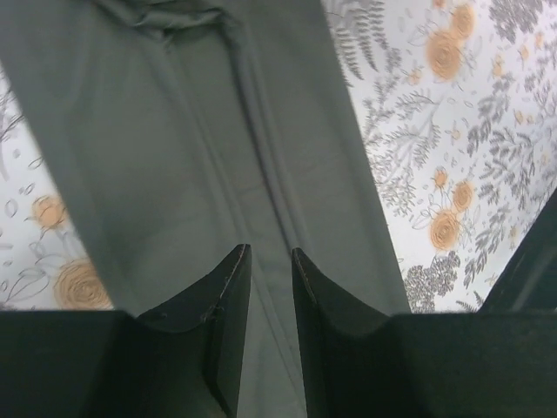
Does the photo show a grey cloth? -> Yes
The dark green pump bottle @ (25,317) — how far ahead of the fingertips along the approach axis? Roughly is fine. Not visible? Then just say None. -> None
